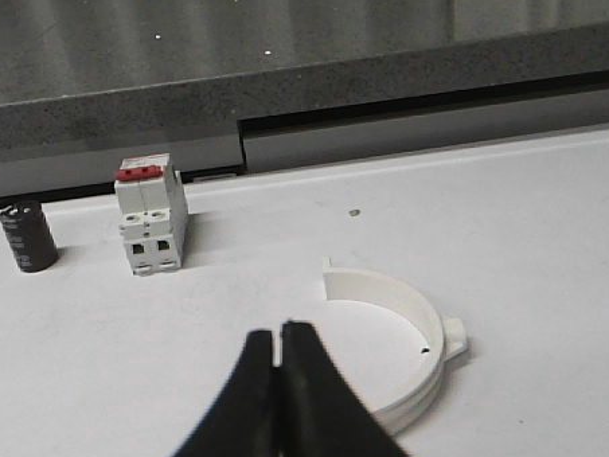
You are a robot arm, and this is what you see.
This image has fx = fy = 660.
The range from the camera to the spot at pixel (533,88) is 59.2 cm.
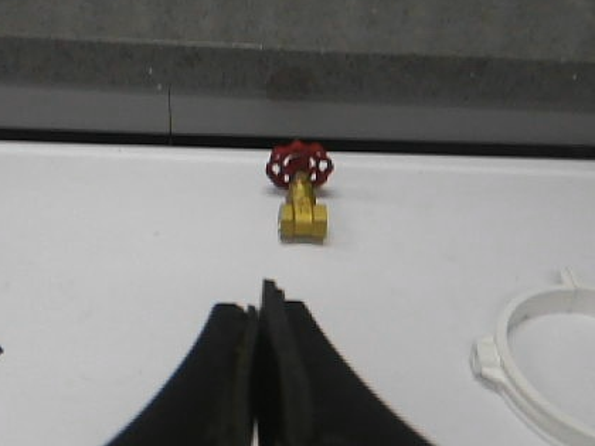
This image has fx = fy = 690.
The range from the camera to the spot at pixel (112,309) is 43.8 cm.
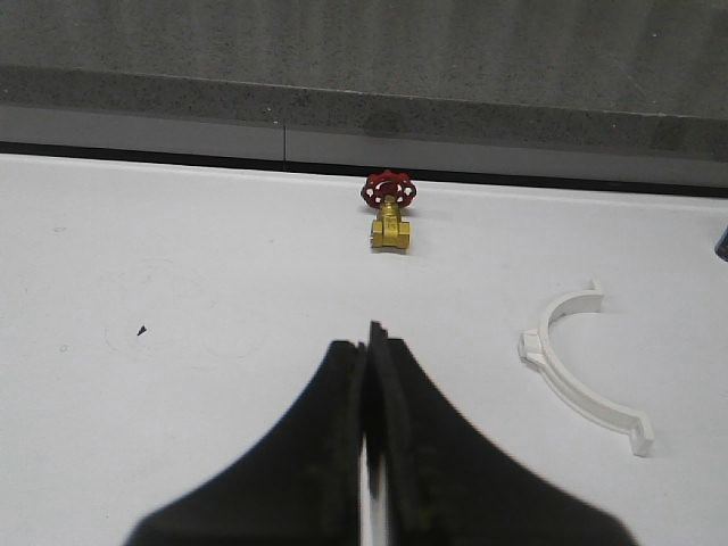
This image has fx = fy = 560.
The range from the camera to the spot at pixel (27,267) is 44.9 cm.
